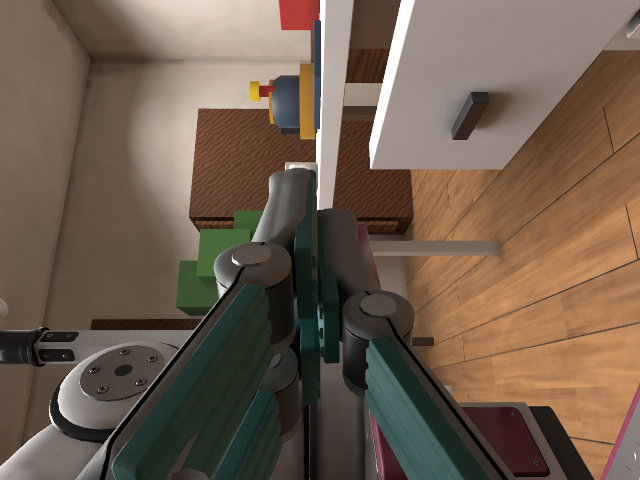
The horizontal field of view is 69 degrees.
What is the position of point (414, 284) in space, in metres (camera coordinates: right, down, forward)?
(0.712, 0.335, 3.531)

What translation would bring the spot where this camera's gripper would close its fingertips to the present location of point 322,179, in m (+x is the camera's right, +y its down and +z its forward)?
(0.007, -0.153, 1.008)

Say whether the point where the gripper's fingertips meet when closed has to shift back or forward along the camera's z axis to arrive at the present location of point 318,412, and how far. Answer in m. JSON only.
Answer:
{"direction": "forward", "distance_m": 0.217}

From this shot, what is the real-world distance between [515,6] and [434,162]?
0.29 metres

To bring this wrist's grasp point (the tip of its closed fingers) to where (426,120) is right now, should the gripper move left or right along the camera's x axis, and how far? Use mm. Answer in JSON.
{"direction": "right", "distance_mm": 132}

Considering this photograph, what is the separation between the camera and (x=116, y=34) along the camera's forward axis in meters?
4.20

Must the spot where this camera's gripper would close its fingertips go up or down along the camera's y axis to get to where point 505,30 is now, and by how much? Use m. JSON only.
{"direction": "up", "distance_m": 0.200}

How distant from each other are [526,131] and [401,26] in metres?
0.25

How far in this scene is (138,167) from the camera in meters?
4.14

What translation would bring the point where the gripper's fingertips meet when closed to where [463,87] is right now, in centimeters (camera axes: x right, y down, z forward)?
(15.9, -17.3, 38.2)

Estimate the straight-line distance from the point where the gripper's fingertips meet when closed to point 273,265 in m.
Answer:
0.05

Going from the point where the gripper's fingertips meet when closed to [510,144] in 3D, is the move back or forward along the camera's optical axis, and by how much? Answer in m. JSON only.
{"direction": "forward", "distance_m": 0.499}

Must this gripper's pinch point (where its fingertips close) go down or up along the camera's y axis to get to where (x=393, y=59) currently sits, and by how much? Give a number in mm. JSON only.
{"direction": "up", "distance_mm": 198}

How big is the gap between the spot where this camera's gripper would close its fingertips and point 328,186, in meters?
1.06

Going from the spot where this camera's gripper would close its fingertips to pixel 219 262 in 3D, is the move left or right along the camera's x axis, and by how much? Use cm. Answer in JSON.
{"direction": "left", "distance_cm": 1.8}

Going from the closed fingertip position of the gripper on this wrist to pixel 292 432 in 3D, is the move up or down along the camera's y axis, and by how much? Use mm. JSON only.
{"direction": "down", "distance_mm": 37}

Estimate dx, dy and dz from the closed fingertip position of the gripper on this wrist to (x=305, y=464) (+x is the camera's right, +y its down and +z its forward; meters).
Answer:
(-0.010, 0.164, 0.223)

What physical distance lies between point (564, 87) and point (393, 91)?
0.19m

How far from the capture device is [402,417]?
7.8 centimetres

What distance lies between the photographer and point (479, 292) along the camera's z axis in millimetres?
2154
